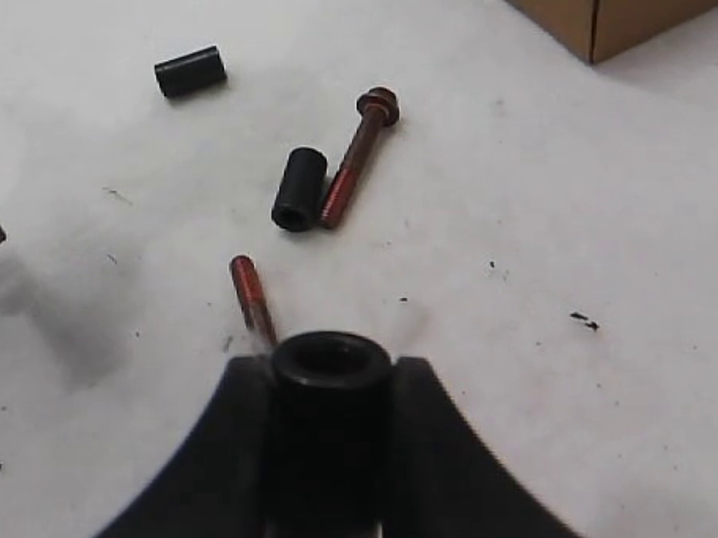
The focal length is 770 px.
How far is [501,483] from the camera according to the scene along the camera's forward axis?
3.38 inches

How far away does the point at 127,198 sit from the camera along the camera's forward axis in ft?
1.138

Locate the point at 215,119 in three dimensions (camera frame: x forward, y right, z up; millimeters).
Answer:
(372, -70, 73)

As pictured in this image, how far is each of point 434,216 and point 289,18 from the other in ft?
0.548

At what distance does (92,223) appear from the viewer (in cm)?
34.0

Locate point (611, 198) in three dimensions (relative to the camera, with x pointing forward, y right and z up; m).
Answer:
(0.308, 0.099, 0.028)

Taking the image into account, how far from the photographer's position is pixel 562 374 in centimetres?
26.7

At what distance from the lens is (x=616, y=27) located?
0.341 m

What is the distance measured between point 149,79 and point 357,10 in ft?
0.386

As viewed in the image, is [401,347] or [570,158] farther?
[570,158]

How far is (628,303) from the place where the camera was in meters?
0.279

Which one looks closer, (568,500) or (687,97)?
(568,500)

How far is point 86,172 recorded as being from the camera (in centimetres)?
36.2

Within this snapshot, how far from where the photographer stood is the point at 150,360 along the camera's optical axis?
0.293 metres

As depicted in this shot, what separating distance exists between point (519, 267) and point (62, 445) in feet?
0.585

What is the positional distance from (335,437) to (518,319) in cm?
18.7

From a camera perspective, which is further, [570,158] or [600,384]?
[570,158]
